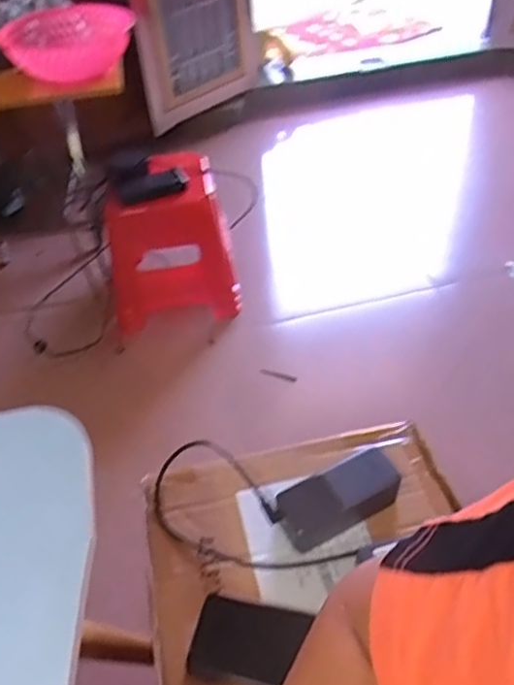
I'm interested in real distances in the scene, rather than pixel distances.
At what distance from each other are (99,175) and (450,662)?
1.460 metres

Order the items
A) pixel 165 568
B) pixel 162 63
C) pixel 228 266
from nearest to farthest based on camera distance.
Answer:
pixel 165 568, pixel 228 266, pixel 162 63

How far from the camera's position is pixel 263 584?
64.7 centimetres

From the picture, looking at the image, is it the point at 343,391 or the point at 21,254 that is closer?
the point at 343,391

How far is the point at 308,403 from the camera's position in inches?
59.34

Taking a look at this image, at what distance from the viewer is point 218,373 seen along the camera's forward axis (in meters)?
1.504

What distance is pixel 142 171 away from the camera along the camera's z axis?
1616 millimetres

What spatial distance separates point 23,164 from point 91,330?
16.47 inches

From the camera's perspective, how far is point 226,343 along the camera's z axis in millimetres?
1532

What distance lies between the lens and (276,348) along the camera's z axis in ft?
5.098

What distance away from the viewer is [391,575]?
27.2 centimetres

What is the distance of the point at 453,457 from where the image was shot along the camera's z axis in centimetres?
143.3

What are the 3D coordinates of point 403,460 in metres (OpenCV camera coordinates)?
(0.171, 0.137, 0.744)

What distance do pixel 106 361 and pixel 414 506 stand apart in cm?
100.7

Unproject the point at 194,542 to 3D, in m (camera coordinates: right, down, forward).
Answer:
(-0.066, 0.213, 0.682)

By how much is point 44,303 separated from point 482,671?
1.592 m

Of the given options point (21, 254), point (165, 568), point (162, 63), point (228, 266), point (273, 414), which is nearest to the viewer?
point (165, 568)

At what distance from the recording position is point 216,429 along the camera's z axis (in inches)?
57.90

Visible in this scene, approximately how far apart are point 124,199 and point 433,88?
5.606 ft

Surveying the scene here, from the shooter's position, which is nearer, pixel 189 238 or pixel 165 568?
pixel 165 568

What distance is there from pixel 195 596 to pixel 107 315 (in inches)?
40.19

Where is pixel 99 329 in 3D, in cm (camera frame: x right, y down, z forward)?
(-38.1, -3.2, 155.4)
